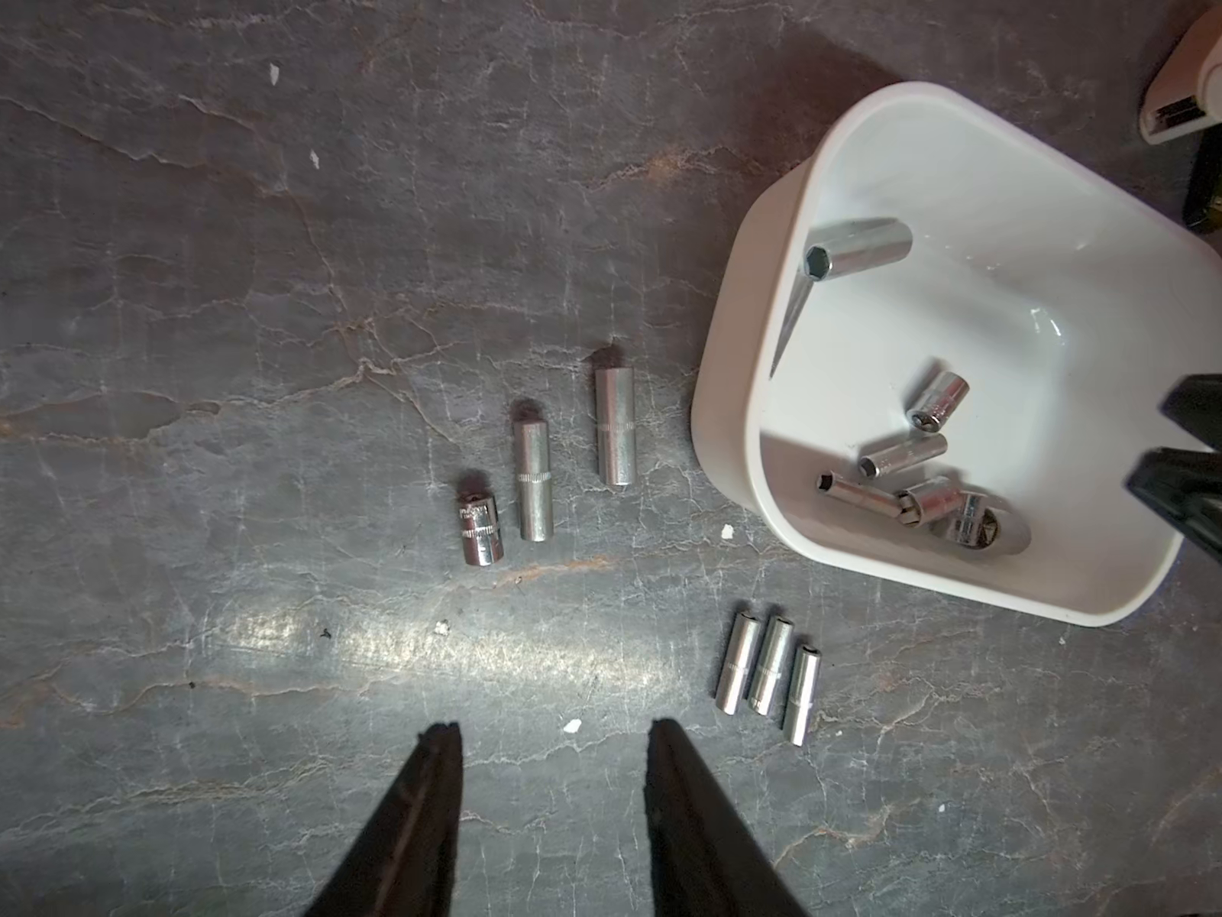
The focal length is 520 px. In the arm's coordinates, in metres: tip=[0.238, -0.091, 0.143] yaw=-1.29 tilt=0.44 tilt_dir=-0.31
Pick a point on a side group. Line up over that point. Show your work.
Side group: at (533, 476)
Going straight down, the gripper lands at: (475, 546)
Error right in the image ≈ 0.025 m
Error up in the image ≈ 0.027 m
Image right, in the arm's axes = (cos(yaw), sin(yaw)) = (cos(-1.29), sin(-1.29)) = (0.277, -0.961)
Image up, in the arm's axes = (-sin(yaw), cos(yaw)) = (0.961, 0.277)
Move = error right × image right + error up × image up = 0.025 × (0.277, -0.961) + 0.027 × (0.961, 0.277) = (0.033, -0.017) m
Target = tip + move = (0.238, -0.091) + (0.033, -0.017) = (0.271, -0.108) m
Length of the move = √(0.033² + (-0.017)²) = 0.037 m
Lined up to begin with (within 0.02 m)? 0.037 ≥ 0.02, so no
